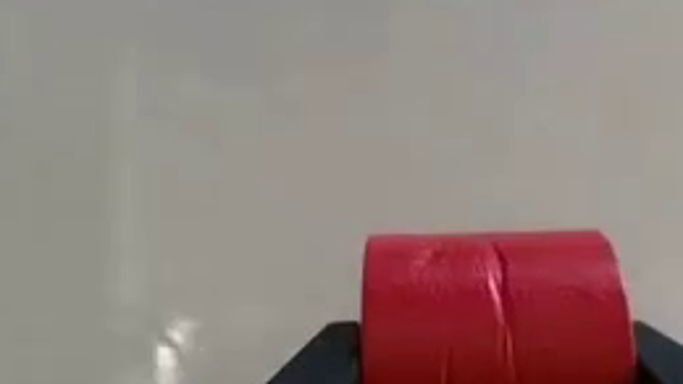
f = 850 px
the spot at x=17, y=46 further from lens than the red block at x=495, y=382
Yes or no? Yes.
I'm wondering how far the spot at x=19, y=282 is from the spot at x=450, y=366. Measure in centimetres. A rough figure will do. 16 cm.
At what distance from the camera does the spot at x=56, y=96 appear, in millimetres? 231 mm.
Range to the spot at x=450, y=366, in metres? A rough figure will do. 0.09 m.
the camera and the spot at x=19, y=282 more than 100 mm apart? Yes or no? Yes.
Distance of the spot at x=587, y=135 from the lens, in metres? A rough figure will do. 0.24 m.
